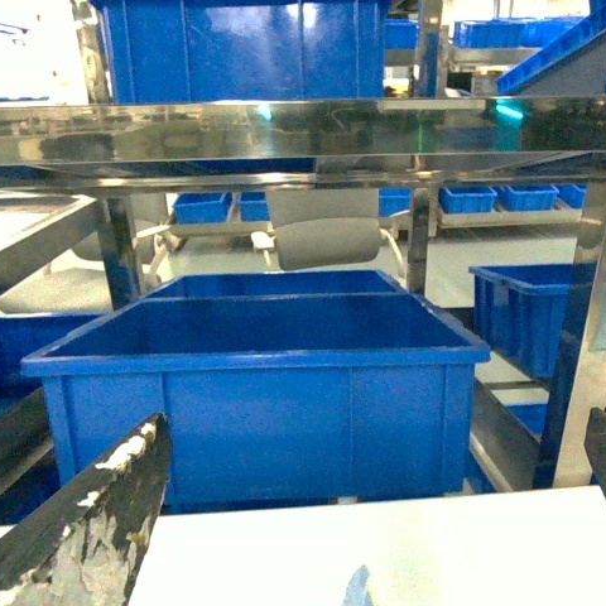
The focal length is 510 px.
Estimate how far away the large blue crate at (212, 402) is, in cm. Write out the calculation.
Physical size ≈ 42.9 cm
Endpoints: (48, 409), (471, 393)
Size in pixels = √((471 − 48)² + (409 − 393)²) = 423 px
Depth = focal length × physical size / size in pixels = 510 × 42.9 / 423 = 51.7 cm
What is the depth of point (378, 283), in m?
1.068
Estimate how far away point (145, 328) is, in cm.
81.9
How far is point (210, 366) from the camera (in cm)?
49.4
